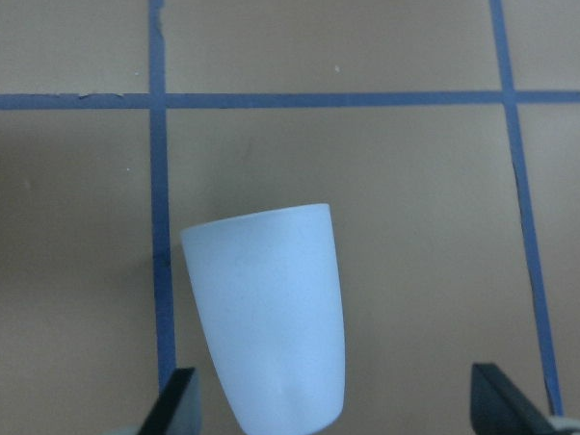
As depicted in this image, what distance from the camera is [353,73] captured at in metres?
0.297

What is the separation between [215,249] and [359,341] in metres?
0.123

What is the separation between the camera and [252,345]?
20.0cm

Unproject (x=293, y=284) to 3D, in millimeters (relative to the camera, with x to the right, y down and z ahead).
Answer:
(2, 30, 199)

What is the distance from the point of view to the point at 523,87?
1.035 ft

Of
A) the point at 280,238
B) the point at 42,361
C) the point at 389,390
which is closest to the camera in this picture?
the point at 280,238

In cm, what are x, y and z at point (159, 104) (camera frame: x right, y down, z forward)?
(-8.0, -6.9, 27.4)

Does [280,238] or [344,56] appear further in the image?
[344,56]

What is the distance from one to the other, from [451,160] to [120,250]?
0.711ft

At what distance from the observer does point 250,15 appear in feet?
0.958

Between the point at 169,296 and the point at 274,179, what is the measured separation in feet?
0.307

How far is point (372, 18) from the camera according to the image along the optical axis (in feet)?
1.002

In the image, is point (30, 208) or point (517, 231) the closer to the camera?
point (30, 208)

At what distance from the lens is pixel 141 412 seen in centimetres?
24.7

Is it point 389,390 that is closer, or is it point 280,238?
point 280,238

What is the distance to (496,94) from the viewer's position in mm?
311

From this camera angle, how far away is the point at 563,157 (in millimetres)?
312

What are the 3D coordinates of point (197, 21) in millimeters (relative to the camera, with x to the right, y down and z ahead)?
(-59, -125, 286)

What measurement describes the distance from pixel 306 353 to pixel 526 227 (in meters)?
0.187

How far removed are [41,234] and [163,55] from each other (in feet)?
0.422

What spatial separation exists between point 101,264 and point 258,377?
0.116 meters

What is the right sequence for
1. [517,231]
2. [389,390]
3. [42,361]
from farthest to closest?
[517,231] → [389,390] → [42,361]

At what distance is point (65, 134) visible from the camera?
0.263 m
